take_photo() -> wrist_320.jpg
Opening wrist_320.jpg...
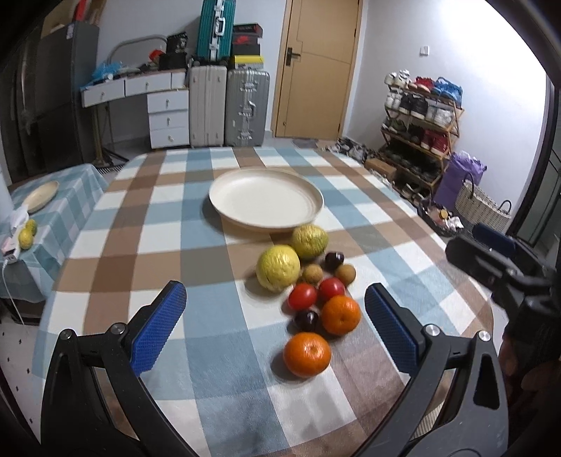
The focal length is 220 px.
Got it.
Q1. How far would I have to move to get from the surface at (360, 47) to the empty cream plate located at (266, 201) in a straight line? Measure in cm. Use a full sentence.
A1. The 3D distance between the surface at (360, 47) and the empty cream plate located at (266, 201) comes to 274.7 cm.

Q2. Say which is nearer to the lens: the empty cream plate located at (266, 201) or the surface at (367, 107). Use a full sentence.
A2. Of the empty cream plate located at (266, 201) and the surface at (367, 107), the lower depth value goes to the empty cream plate located at (266, 201).

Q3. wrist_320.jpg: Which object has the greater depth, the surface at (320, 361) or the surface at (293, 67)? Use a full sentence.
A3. Between the surface at (320, 361) and the surface at (293, 67), the object deeper in the scene is the surface at (293, 67).

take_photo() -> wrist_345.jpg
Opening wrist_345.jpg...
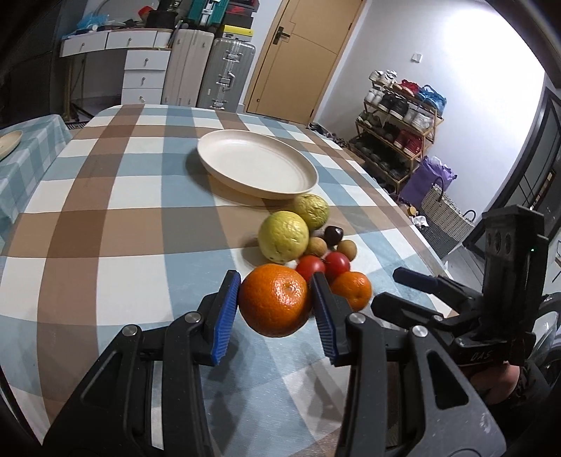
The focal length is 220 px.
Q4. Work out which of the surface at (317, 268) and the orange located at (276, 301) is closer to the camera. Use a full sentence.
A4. In the depth comparison of the surface at (317, 268) and the orange located at (276, 301), the closer one is the orange located at (276, 301).

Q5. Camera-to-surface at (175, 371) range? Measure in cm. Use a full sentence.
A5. The distance between the lens and the surface at (175, 371) is 4.6 cm.

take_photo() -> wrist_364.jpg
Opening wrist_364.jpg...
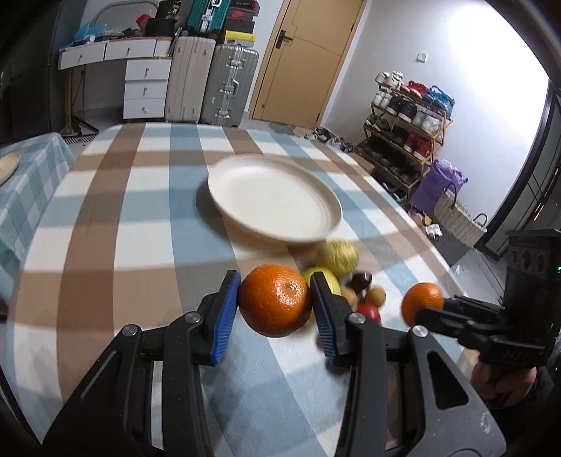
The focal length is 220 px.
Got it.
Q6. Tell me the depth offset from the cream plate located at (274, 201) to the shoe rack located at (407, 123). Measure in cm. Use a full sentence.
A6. The front-to-back separation from the cream plate located at (274, 201) back to the shoe rack located at (407, 123) is 98.7 cm.

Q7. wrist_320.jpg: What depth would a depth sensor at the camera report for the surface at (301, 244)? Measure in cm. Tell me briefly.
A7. The depth of the surface at (301, 244) is 26.4 cm.

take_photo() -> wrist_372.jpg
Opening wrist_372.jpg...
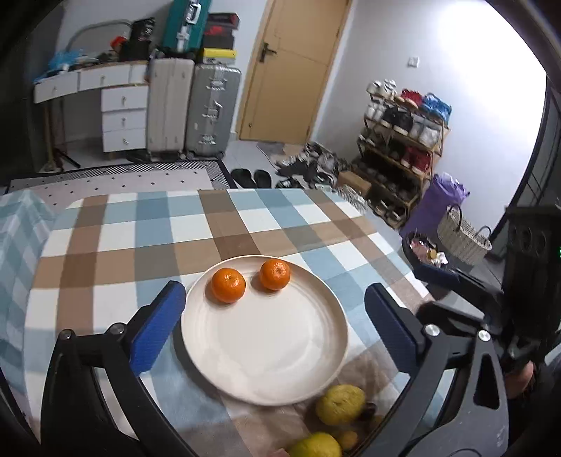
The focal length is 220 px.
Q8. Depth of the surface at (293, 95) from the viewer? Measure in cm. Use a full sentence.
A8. The z-distance from the camera to the surface at (293, 95) is 207.8 cm.

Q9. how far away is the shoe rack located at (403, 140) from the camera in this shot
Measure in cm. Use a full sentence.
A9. The distance between the lens and the shoe rack located at (403, 140) is 137.5 cm.

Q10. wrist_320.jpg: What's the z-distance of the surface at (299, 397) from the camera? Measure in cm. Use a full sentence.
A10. The camera is separated from the surface at (299, 397) by 14.5 cm.

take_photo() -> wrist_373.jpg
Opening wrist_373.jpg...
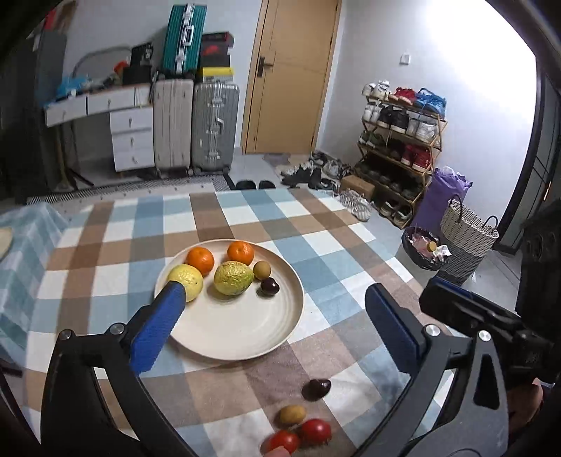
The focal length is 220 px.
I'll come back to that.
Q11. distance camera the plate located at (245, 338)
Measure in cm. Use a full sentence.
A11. The range from the camera to the plate located at (245, 338) is 23.3 cm.

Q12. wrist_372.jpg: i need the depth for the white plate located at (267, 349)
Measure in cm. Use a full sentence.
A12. In camera coordinates, the white plate located at (267, 349) has a depth of 21.5 cm.

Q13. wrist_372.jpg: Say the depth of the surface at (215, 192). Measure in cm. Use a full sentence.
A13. The estimated depth of the surface at (215, 192) from the camera is 44.6 cm.

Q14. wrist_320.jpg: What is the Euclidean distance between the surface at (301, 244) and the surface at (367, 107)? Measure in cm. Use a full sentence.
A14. Measured in 3D, the distance from the surface at (301, 244) to the surface at (367, 107) is 252.2 cm.

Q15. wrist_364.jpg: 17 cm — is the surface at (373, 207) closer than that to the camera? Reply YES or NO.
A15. NO

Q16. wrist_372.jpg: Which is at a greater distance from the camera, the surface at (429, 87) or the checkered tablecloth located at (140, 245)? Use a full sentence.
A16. For the surface at (429, 87) versus the checkered tablecloth located at (140, 245), the deeper object is the surface at (429, 87).

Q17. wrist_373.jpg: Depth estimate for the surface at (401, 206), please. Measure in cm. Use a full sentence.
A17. Relative to the camera, the surface at (401, 206) sits at a depth of 146.8 cm.

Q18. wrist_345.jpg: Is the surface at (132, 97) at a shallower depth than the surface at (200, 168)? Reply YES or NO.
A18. NO

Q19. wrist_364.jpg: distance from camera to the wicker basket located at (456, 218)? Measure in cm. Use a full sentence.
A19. Looking through the camera, the wicker basket located at (456, 218) is about 82.0 cm away.

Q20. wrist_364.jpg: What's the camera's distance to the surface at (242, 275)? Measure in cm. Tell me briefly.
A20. The surface at (242, 275) is at a depth of 21.2 cm.

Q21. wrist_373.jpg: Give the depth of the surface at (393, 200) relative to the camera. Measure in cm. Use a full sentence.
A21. Relative to the camera, the surface at (393, 200) sits at a depth of 154.0 cm.

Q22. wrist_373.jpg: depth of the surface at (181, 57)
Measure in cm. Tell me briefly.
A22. The surface at (181, 57) is at a depth of 111.5 cm.

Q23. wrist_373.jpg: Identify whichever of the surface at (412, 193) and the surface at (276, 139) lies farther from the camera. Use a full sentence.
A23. Out of the surface at (412, 193) and the surface at (276, 139), the one further from the camera is the surface at (276, 139).

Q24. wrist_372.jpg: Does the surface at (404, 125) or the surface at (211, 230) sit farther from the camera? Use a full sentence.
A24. Of the surface at (404, 125) and the surface at (211, 230), the one sitting further away is the surface at (404, 125).

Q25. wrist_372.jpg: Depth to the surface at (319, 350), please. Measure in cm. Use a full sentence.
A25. In camera coordinates, the surface at (319, 350) has a depth of 22.4 cm.

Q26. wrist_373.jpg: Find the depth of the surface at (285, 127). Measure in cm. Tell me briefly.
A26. The camera depth at the surface at (285, 127) is 231.9 cm.

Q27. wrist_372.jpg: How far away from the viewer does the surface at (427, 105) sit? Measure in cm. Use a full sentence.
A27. In camera coordinates, the surface at (427, 105) has a depth of 104.2 cm.

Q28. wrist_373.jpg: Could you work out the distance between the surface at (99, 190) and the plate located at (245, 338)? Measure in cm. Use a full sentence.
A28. Measured point to point, the surface at (99, 190) and the plate located at (245, 338) are 172.1 cm apart.

